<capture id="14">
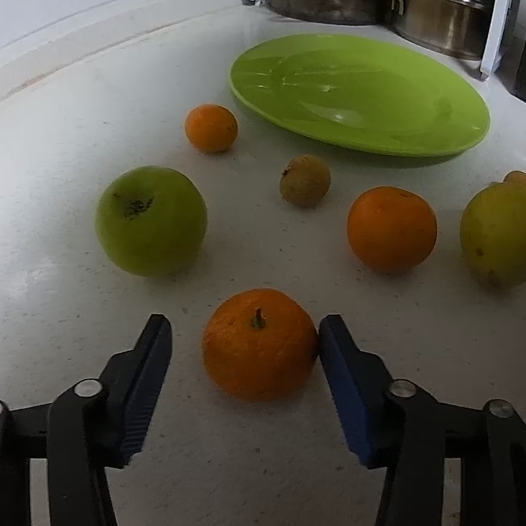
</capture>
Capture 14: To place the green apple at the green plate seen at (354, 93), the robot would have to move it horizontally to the right in the image.
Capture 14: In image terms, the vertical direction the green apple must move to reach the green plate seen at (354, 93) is up.
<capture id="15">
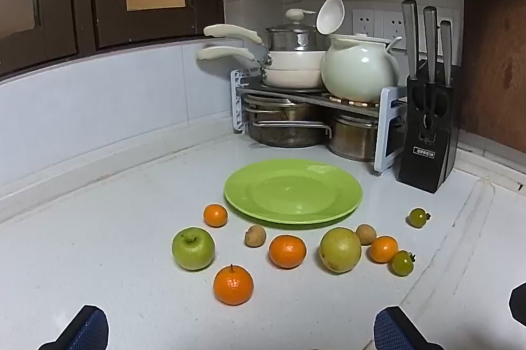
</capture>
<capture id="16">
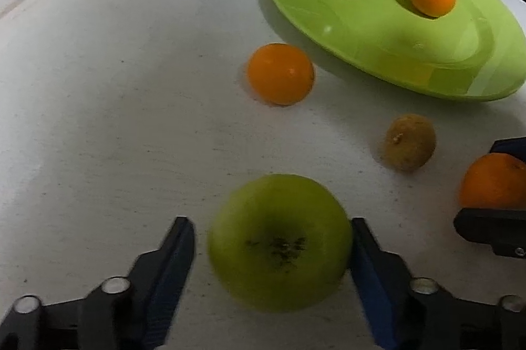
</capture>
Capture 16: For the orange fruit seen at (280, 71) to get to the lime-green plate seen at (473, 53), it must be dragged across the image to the right.
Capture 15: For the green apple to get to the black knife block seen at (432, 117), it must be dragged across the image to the right.
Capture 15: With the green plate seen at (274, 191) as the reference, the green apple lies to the left in the picture.
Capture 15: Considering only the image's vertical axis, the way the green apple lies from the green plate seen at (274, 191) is down.
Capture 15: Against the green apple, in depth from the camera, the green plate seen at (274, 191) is farther.
